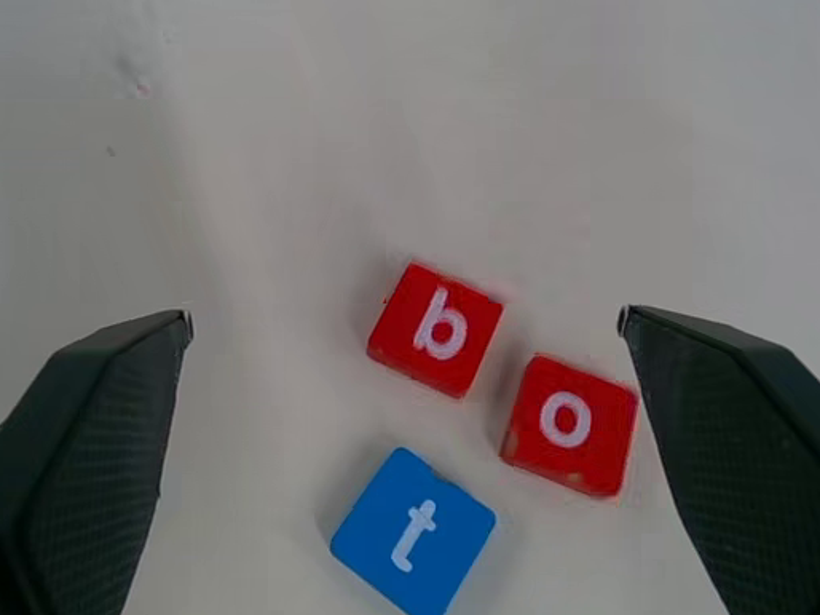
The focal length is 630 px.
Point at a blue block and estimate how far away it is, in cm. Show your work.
Position in the image: (412, 537)
Opposite edges: (359, 496), (465, 574)
Apparent span = √((465 − 359)² + (574 − 496)²) = 132 px
Real span ≈ 3.3 cm
Distance from the camera = focal length × real span / apparent span = 630 × 3.3 / 132 = 15.8 cm
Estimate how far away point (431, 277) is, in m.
0.19
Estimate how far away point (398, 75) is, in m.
0.25
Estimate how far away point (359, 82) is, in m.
0.24
